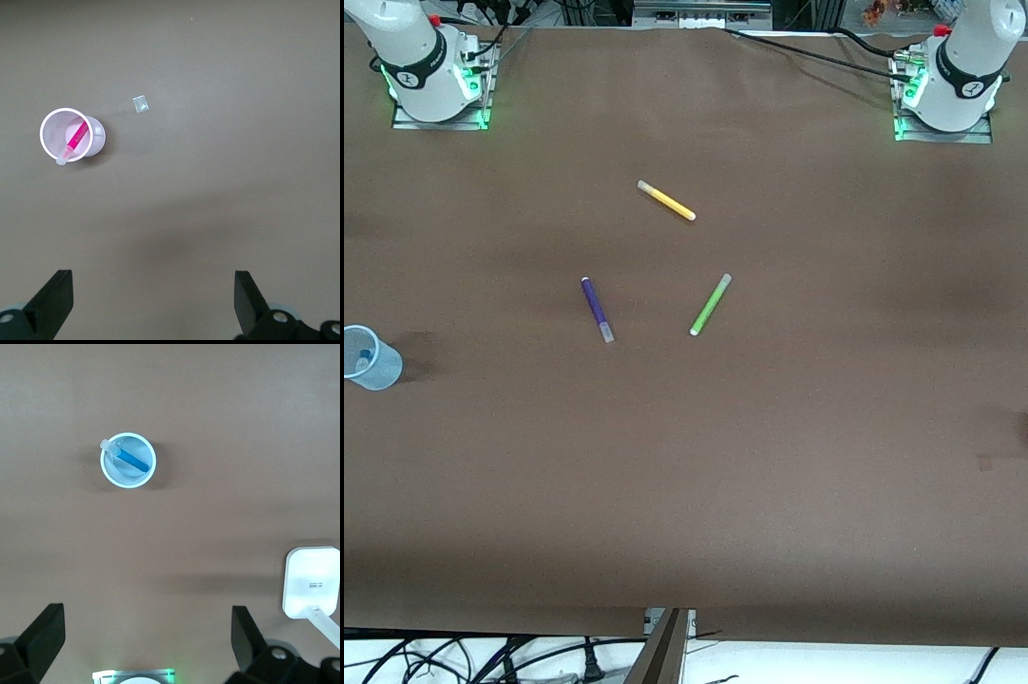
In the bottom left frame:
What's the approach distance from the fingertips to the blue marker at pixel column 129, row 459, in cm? 35.2
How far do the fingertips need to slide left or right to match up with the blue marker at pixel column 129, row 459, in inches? 2.2 to the left
